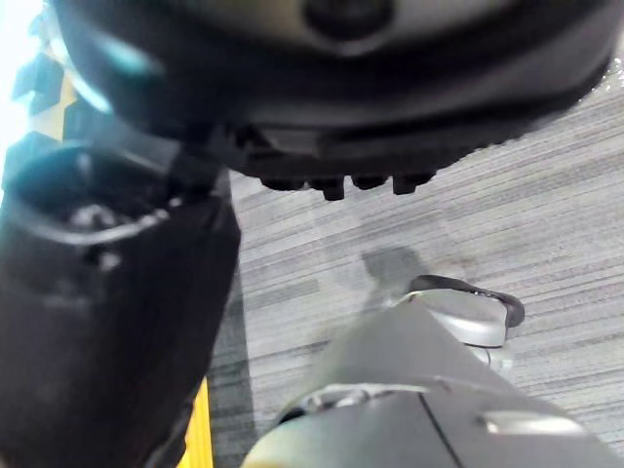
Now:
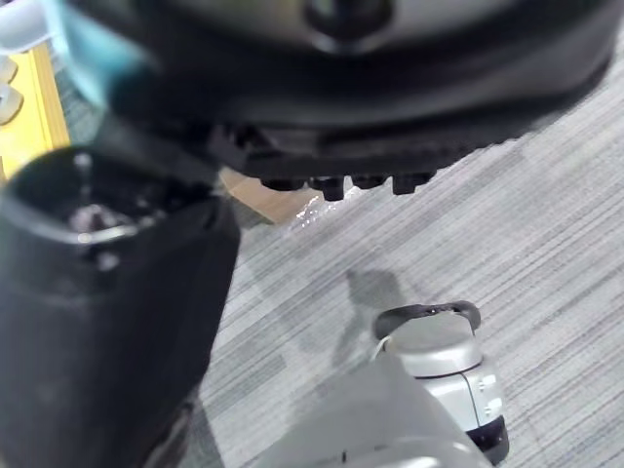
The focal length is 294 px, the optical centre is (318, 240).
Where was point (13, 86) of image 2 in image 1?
out of view
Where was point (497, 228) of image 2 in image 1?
[587, 227]
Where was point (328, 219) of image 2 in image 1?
hidden
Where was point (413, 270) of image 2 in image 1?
[474, 243]
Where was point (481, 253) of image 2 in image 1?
[556, 248]
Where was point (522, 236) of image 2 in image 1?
[612, 243]
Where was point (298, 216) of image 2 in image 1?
hidden
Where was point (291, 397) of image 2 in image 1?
[316, 317]
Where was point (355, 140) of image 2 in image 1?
on the gripper
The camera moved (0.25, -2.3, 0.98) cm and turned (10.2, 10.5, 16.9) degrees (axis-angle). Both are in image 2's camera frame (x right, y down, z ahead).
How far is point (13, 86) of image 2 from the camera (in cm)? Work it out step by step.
In image 1: out of view, so can't triangulate
Depth: about 68.5 cm
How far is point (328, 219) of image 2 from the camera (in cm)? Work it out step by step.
In image 1: hidden, so can't triangulate
Depth: about 63.1 cm
